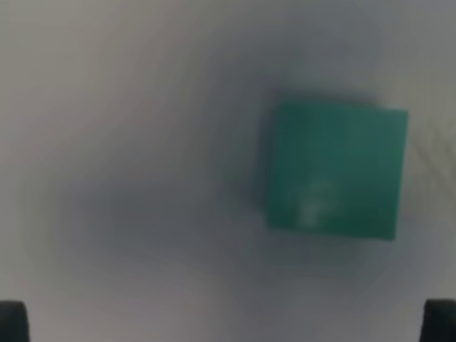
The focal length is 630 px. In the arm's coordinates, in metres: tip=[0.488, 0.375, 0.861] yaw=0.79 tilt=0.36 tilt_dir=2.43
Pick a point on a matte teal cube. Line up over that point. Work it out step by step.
Matte teal cube: at (334, 179)
Spot straight below the gripper: (230, 233)
Error right in the image ~ 0.033 m
Error up in the image ~ 0.022 m
Image right, in the arm's axes = (cos(yaw), sin(yaw)) = (cos(0.79), sin(0.79)) = (0.704, 0.710)
Image up, in the arm's axes = (-sin(yaw), cos(yaw)) = (-0.710, 0.704)
Move = error right * image right + error up * image up = 0.033 * (0.704, 0.710) + 0.022 * (-0.710, 0.704) = (0.008, 0.039) m
Target = tip + move = (0.488, 0.375) + (0.008, 0.039) = (0.496, 0.414) m
Length of the move = sqrt(0.008**2 + 0.039**2) = 0.040 m
Lined up before moving (within 0.02 m)? 0.040 >= 0.02, so no
